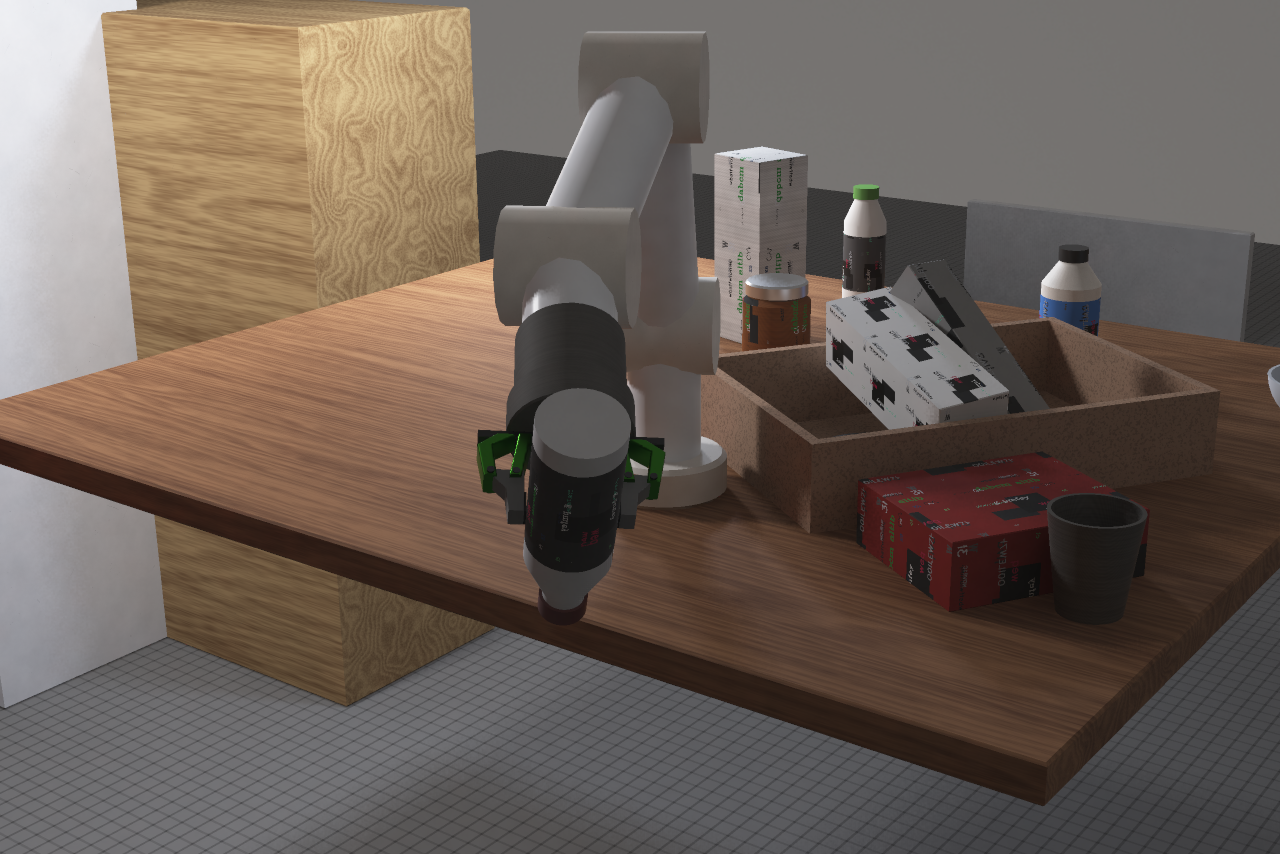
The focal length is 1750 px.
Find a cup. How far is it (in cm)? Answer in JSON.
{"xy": [1093, 554], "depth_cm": 119.5}
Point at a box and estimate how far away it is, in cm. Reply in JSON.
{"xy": [757, 223], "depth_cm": 184.2}
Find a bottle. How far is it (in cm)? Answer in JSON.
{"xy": [864, 243], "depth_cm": 203.6}
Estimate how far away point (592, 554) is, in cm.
99.6
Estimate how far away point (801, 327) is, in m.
1.725
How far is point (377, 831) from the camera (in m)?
2.468
